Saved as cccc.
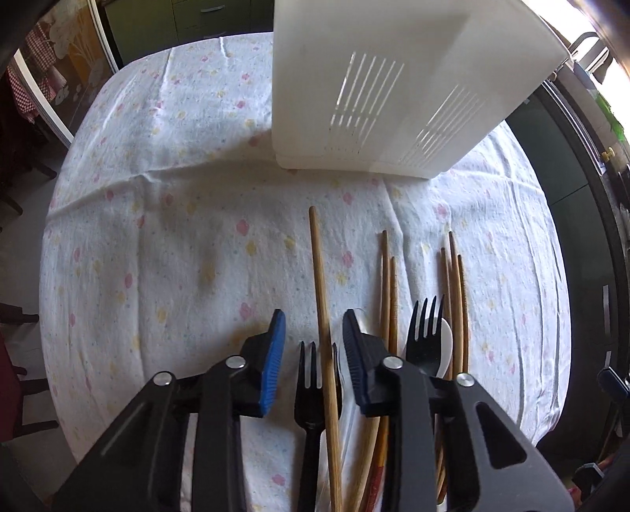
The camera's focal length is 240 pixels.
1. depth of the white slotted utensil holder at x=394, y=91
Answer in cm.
About 8.9 cm
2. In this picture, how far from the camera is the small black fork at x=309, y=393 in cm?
About 11.7 cm
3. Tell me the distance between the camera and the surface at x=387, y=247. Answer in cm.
About 15.2 cm
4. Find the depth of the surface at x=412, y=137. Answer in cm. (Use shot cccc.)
About 12.3 cm
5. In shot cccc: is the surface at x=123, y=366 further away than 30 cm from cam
No
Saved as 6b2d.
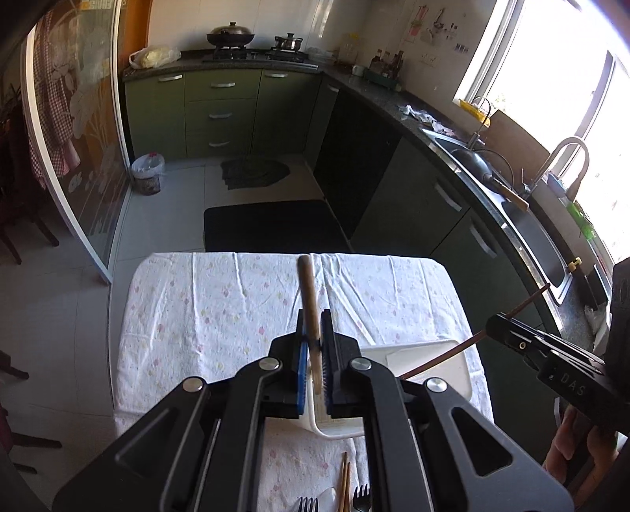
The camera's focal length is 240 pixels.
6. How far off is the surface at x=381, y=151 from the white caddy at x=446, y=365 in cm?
About 95.5 cm
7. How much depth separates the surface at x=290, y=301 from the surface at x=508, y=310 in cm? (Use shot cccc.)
About 2.4 cm
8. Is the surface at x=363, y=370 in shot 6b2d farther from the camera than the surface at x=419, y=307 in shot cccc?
No
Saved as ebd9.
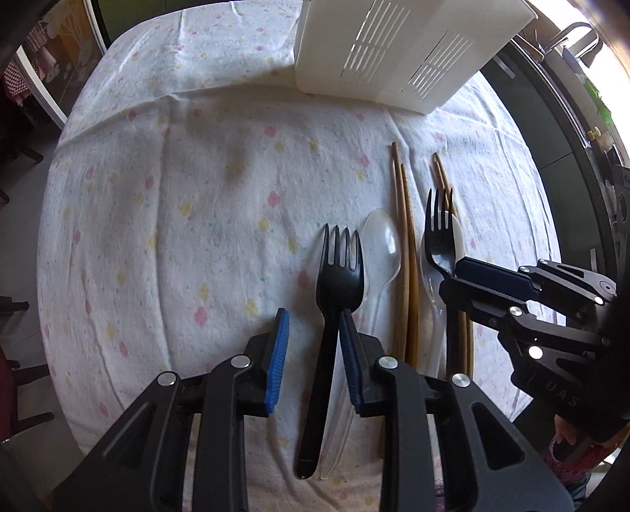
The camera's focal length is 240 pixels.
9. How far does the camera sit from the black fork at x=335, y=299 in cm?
About 12.4 cm
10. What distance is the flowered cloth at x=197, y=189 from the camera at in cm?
About 12.9 cm
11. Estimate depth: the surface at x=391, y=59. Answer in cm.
About 11.9 cm
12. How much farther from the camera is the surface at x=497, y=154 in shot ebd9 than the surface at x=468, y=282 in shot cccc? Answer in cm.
4.4 cm
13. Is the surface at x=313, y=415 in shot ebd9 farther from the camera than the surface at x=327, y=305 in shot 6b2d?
No
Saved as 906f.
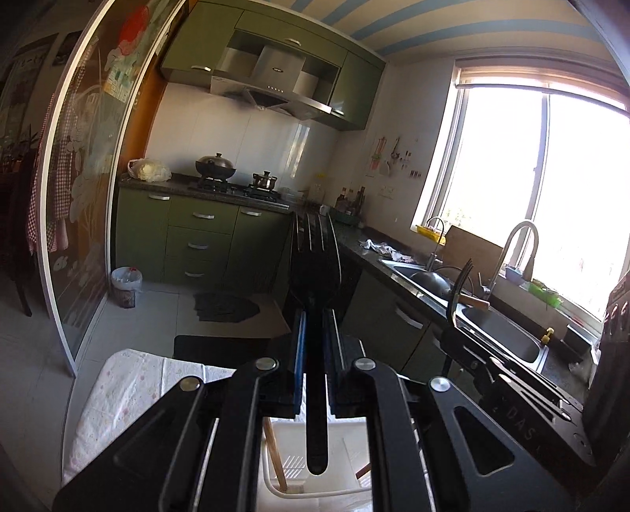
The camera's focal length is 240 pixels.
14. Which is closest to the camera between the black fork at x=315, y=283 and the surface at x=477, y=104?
The black fork at x=315, y=283
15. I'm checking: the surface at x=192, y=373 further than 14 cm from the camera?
Yes
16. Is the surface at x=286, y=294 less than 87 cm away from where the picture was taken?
No
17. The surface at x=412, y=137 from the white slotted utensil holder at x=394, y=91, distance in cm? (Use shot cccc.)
About 4.0 cm
